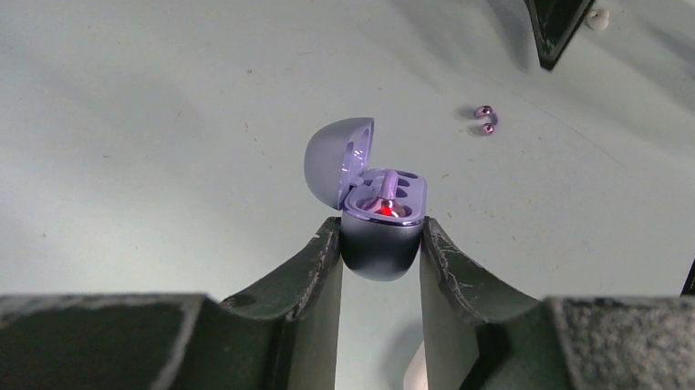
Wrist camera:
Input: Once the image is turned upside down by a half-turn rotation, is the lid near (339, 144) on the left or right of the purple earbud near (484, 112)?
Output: Right.
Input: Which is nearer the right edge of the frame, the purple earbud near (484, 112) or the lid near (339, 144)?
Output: The purple earbud.
